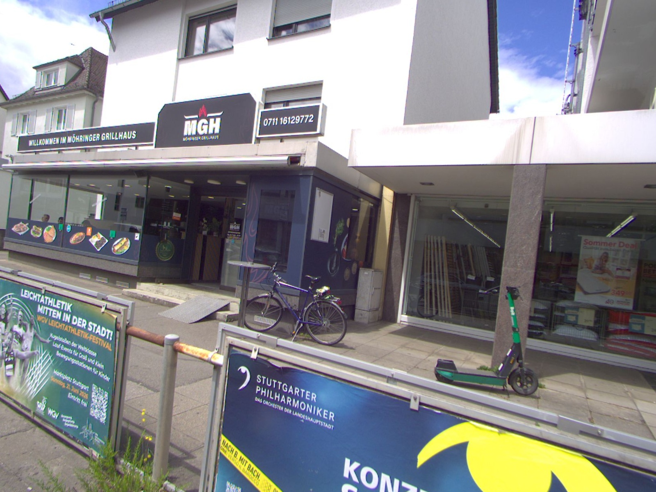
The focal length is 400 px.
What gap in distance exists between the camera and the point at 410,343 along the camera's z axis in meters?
7.22

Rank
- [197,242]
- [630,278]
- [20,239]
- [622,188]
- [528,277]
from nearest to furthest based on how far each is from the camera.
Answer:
[528,277] → [622,188] → [630,278] → [197,242] → [20,239]

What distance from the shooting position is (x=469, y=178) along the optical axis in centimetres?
694

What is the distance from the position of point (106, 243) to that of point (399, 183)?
6938mm

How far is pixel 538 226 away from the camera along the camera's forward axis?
18.5 feet

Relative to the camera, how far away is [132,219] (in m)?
15.0

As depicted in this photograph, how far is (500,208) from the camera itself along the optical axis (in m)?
8.90

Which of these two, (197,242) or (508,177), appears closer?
(508,177)

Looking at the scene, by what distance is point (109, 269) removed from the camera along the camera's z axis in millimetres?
9253

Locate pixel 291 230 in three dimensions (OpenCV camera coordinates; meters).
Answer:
(-0.64, -0.25, 6.93)

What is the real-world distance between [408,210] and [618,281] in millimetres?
3964

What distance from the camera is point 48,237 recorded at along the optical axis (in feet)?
35.1

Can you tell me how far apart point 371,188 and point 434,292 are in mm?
2725

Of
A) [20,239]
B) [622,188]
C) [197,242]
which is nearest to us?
[622,188]

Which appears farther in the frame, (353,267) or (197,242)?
(197,242)

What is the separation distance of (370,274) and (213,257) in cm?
451

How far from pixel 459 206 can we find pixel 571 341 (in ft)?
11.1

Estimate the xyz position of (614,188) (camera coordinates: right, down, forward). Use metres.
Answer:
(4.48, -0.86, 6.65)

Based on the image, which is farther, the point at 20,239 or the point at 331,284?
the point at 20,239

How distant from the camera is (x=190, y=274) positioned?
9.86 m

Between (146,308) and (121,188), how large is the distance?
6.13 meters

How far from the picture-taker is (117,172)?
31.0ft

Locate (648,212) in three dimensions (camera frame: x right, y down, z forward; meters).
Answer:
(5.81, -0.58, 7.75)
